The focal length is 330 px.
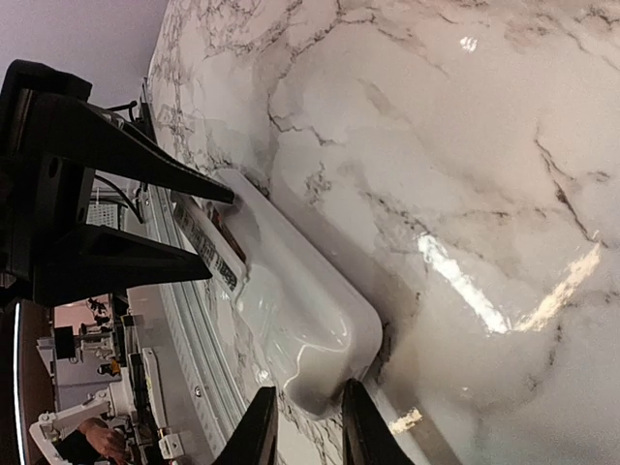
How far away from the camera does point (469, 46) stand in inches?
2.81

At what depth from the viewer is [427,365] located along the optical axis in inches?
3.37

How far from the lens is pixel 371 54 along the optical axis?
0.101 metres

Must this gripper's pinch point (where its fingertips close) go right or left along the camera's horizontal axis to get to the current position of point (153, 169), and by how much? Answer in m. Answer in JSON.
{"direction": "left", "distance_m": 0.057}

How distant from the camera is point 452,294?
8.0 cm

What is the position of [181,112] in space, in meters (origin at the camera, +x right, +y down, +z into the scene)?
(-0.119, -0.115, 0.301)

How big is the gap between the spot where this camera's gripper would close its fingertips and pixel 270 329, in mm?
26

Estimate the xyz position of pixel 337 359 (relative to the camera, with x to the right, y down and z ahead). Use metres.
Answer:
(0.010, 0.036, 0.087)

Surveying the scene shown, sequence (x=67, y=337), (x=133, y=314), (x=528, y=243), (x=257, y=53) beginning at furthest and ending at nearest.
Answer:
1. (x=67, y=337)
2. (x=133, y=314)
3. (x=257, y=53)
4. (x=528, y=243)

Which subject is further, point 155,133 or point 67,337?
point 67,337

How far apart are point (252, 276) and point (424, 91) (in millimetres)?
84

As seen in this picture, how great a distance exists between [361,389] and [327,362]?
0.49 inches

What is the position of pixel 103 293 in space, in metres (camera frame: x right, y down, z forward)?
(-0.079, 0.025, 0.115)

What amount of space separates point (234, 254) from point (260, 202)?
0.085ft

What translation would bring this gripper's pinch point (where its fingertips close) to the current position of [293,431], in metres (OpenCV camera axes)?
(-0.007, 0.049, 0.051)

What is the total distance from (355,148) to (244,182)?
6.1 cm

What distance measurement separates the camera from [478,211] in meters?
0.074

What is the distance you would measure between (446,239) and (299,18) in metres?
0.120

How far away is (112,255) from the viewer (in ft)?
0.467

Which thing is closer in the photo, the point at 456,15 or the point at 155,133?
the point at 456,15

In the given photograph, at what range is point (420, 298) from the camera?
0.291ft

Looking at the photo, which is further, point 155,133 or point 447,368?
point 155,133

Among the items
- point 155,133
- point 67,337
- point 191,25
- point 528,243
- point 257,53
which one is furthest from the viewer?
point 67,337

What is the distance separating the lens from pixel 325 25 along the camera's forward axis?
0.120 metres

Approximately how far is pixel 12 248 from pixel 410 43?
0.505 ft

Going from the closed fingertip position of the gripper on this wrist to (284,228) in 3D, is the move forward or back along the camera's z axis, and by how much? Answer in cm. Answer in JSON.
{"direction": "forward", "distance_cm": 3.1}

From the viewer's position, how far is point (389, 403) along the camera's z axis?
0.097 meters
